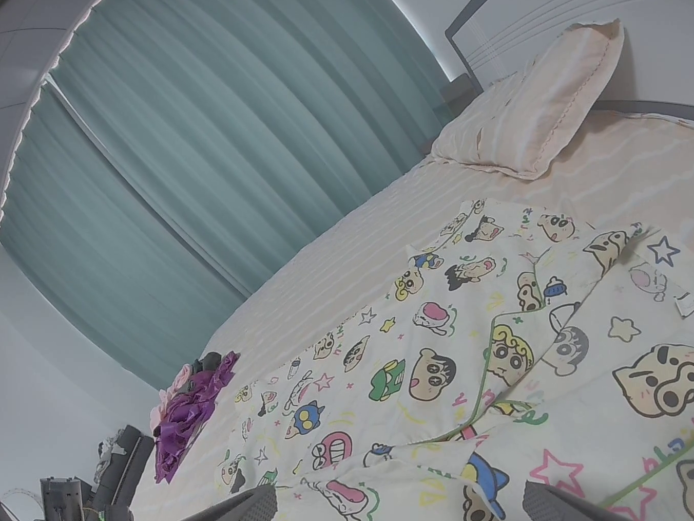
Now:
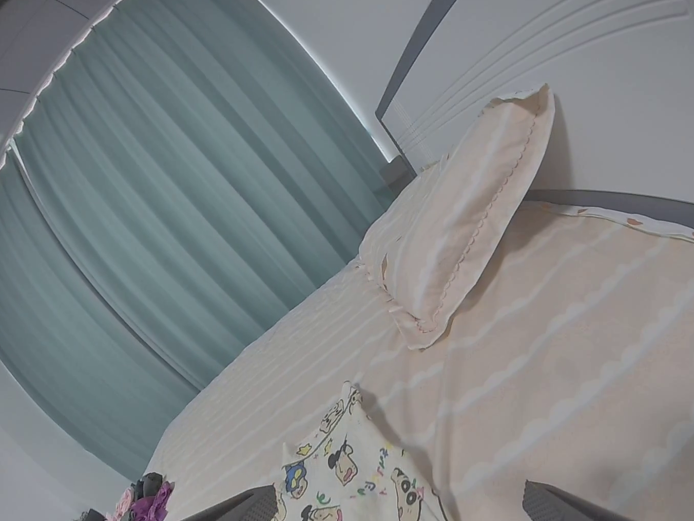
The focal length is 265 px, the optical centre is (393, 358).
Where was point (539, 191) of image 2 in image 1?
[607, 101]
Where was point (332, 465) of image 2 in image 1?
[472, 238]
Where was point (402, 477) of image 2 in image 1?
[550, 218]
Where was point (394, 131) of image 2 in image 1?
[465, 49]
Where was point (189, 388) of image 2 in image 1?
[236, 296]
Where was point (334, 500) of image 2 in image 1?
[481, 255]
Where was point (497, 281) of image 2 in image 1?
[582, 147]
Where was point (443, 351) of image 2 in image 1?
[549, 180]
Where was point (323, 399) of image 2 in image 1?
[431, 228]
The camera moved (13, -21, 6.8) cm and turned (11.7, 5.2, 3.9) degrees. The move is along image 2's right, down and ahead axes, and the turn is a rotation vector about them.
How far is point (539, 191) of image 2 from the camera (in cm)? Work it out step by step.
Same point in image 1: (607, 101)
Lens distortion: too large to triangulate
Estimated depth ~ 43.5 cm
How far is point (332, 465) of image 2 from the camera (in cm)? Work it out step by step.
Same point in image 1: (472, 238)
Lens distortion: too large to triangulate
Estimated depth ~ 28.6 cm
